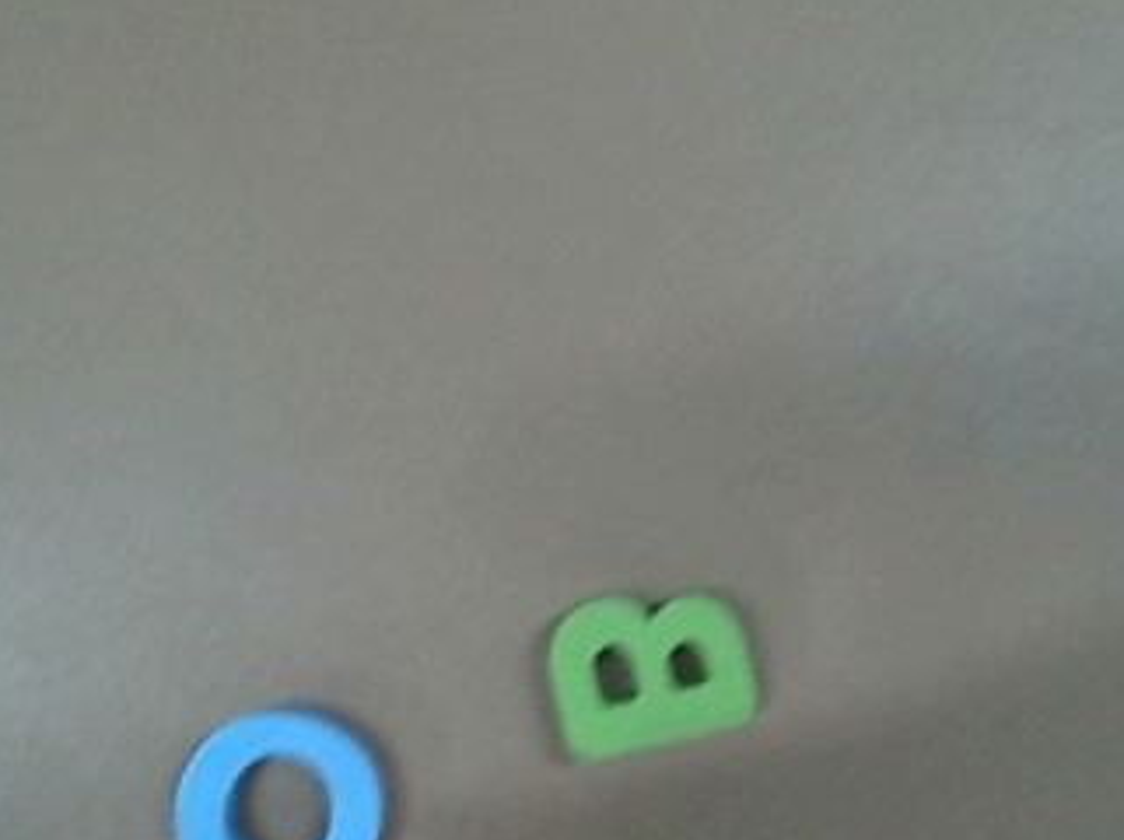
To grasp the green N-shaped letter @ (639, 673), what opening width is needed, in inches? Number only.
1.3
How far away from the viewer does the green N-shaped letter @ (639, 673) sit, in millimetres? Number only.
221
